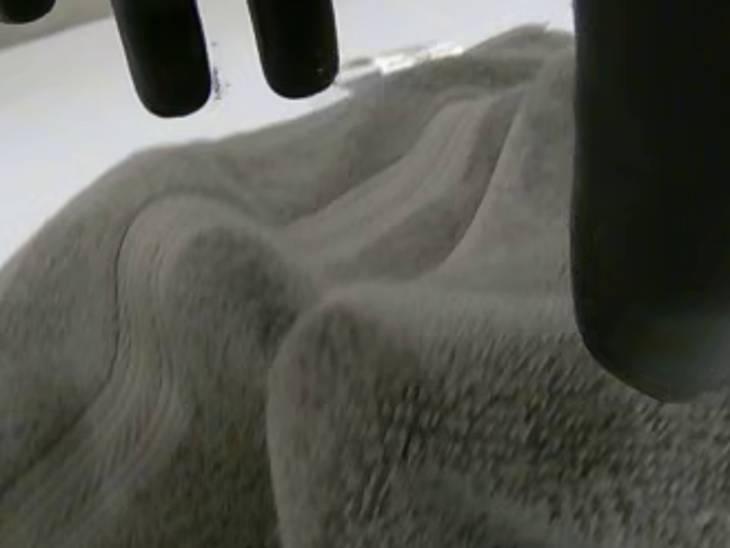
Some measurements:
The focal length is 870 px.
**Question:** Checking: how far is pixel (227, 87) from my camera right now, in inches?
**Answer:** 19.2 inches

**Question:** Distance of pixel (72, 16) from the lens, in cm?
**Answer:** 66.3 centimeters

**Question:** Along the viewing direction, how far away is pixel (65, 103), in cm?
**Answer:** 50.2 centimeters

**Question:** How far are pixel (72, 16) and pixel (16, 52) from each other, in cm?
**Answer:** 5.5 centimeters

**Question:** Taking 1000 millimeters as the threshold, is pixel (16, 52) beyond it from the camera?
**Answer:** no

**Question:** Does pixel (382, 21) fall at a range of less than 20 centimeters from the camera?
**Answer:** no

